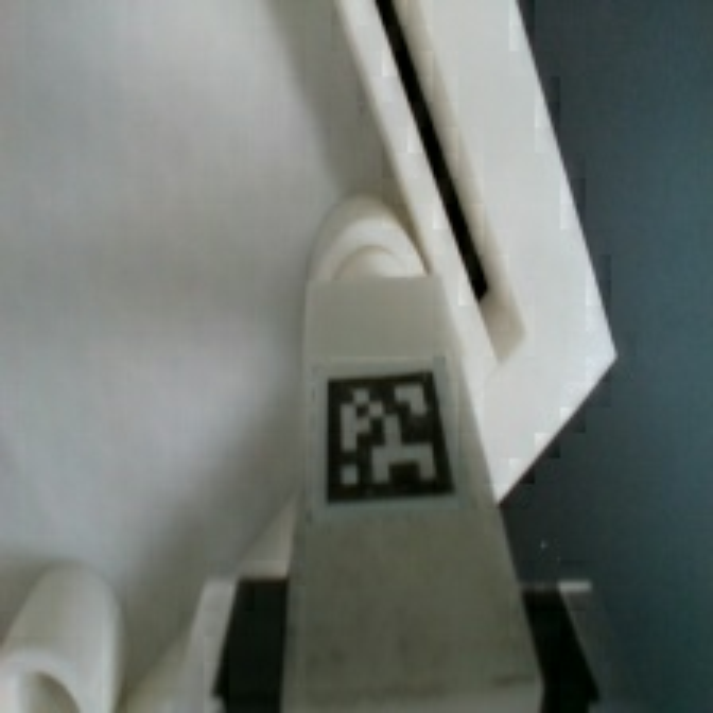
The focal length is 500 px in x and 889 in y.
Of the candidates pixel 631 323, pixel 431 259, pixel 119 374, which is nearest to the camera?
pixel 431 259

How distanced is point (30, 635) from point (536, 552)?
6.44 inches

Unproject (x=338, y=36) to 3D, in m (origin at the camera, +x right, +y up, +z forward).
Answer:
(-0.007, 0.051, 0.145)

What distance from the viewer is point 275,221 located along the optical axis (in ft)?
0.50

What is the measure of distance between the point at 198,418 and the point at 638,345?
0.15 meters

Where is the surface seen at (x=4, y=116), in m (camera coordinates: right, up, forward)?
(-0.099, 0.037, 0.139)

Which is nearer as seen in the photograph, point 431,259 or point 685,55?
point 431,259

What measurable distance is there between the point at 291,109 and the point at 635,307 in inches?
4.80

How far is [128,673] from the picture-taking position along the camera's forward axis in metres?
0.17

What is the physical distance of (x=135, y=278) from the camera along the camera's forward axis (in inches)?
5.90

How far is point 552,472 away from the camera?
181 millimetres

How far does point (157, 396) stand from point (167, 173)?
0.127ft

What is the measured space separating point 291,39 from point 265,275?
39 mm

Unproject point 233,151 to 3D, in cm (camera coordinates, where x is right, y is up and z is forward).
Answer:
(-3.7, 3.3, 14.7)

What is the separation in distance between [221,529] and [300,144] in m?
0.07

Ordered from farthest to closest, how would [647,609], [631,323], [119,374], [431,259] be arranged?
[647,609] > [631,323] > [119,374] > [431,259]

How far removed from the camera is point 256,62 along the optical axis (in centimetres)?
14.4

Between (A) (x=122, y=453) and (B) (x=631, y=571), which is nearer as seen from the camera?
(A) (x=122, y=453)

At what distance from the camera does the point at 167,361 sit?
0.507 feet

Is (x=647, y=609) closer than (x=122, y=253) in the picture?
No

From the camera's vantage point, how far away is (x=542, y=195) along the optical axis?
13.2cm

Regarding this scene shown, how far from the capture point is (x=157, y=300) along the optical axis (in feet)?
0.50

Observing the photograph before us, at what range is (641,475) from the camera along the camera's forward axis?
186 millimetres
